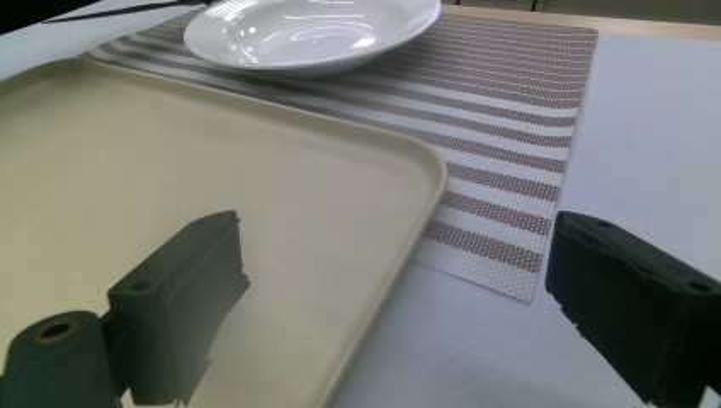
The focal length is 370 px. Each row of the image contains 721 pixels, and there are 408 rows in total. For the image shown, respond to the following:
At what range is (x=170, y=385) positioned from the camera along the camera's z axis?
0.062 meters

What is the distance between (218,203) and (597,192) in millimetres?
192

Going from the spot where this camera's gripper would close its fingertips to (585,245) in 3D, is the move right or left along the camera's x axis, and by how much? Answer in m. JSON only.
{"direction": "right", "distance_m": 0.041}

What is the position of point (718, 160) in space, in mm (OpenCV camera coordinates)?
(185, -22, 190)

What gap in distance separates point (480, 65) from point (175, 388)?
0.942 ft

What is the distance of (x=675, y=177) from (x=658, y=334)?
0.163 metres

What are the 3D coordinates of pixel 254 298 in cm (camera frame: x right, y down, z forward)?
(-4.4, 3.9, 15.3)

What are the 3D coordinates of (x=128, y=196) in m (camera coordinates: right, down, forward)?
(-0.128, -0.004, 0.203)

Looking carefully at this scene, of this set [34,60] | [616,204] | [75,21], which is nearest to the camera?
[616,204]

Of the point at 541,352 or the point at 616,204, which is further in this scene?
the point at 616,204

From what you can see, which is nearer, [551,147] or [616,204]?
[616,204]

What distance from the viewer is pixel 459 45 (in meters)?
0.310

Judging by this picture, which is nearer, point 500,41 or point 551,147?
point 551,147

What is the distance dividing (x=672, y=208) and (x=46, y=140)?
0.374 m

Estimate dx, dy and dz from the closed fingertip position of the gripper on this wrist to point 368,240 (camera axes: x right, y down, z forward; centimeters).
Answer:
(-0.5, 1.0, 5.7)

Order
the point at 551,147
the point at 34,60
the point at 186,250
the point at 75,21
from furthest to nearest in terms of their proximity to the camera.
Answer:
the point at 75,21 → the point at 34,60 → the point at 551,147 → the point at 186,250

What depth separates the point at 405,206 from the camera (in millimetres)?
181

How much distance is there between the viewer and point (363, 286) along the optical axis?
15.3 centimetres

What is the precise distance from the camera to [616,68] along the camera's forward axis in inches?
10.43

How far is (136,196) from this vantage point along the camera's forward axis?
0.664 ft

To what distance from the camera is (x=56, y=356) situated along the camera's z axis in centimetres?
5.0

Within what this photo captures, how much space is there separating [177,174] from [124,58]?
0.225m

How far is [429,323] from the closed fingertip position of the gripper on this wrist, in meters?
0.052

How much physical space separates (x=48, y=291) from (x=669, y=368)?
0.709 feet

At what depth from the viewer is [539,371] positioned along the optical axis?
0.126 meters

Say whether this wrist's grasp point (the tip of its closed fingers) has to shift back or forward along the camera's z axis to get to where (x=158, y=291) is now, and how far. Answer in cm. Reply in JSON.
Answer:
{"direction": "back", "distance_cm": 5.3}

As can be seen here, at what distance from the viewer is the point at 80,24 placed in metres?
0.441
